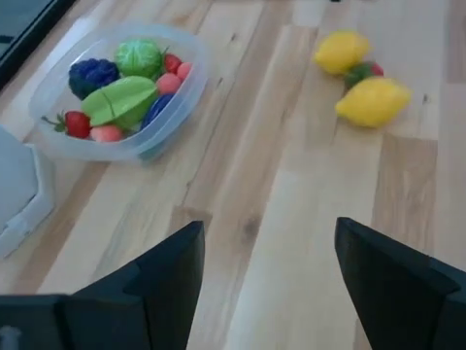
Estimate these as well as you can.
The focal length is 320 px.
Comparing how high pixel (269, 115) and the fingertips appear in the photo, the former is higher.
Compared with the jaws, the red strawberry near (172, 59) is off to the left.
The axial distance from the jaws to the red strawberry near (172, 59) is 272 millimetres.
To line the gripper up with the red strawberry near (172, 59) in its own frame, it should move 85 millimetres left and 60 millimetres up.
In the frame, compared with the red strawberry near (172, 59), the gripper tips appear lower.
